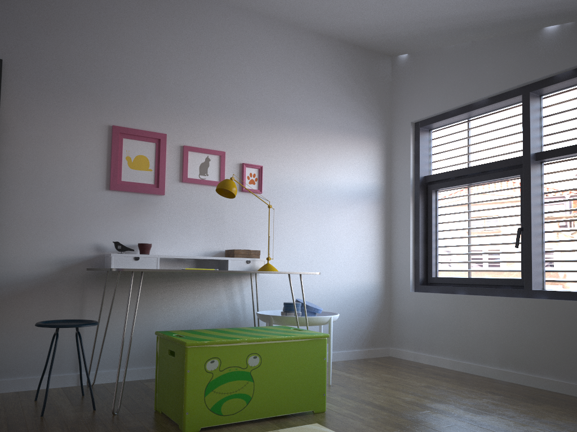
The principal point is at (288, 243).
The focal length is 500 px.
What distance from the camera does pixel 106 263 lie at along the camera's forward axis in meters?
3.25

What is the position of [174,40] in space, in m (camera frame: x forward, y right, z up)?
(3.64, -0.83, 1.48)

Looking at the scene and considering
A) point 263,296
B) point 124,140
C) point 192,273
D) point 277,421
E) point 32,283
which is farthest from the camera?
point 263,296

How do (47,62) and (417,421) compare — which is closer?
(417,421)

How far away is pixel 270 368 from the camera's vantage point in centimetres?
251

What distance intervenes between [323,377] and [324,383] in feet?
0.12

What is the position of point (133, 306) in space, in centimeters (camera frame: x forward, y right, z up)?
(340, -106, -43)

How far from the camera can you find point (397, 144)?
15.2 feet

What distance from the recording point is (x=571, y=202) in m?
3.40

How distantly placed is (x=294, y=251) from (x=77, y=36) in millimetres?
2188

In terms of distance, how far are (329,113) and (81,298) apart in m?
2.52

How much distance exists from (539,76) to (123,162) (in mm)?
2932

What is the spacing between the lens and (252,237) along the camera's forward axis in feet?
12.8

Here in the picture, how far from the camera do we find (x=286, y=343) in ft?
8.42

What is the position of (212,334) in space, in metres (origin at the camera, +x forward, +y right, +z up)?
(2.59, -0.39, -0.47)

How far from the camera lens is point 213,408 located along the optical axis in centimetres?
234

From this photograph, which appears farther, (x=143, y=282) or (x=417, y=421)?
(x=143, y=282)

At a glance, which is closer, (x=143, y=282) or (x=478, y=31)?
(x=143, y=282)

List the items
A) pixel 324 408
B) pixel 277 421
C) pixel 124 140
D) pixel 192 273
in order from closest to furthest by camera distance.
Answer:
pixel 277 421 < pixel 324 408 < pixel 124 140 < pixel 192 273

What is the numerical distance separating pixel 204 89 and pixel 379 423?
8.67ft

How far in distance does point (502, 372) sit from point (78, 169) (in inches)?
128

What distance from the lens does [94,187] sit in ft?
10.8

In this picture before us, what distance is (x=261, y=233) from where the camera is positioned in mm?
3946
